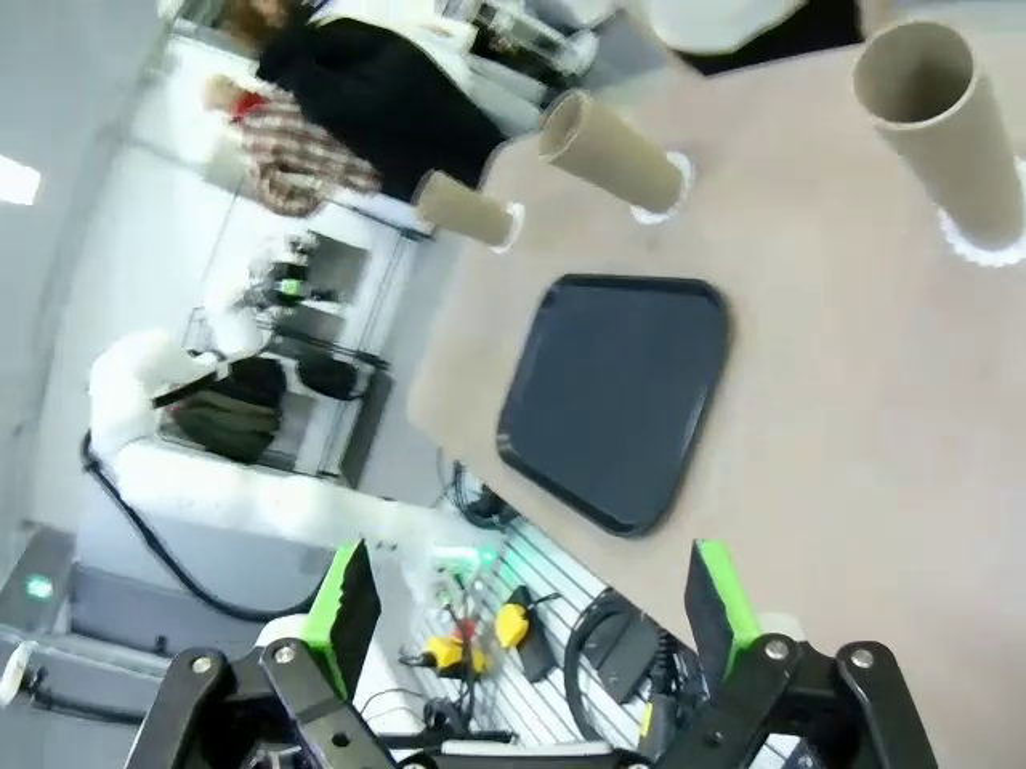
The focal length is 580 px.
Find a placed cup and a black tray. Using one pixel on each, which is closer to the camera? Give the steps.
Placed cup: at (589, 143), depth: about 53.5 cm
Black tray: at (626, 353), depth: about 62.8 cm
Comparison: 53.5 < 62.8
Closer to the camera: placed cup
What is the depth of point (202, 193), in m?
3.592
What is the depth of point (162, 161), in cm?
339.5
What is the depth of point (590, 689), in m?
0.714
